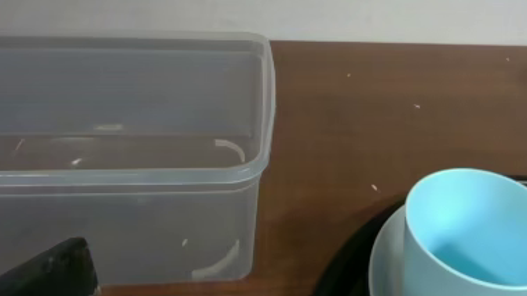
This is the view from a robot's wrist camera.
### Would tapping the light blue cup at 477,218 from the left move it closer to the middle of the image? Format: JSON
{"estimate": "no"}

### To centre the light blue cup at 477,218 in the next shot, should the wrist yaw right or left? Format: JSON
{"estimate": "right"}

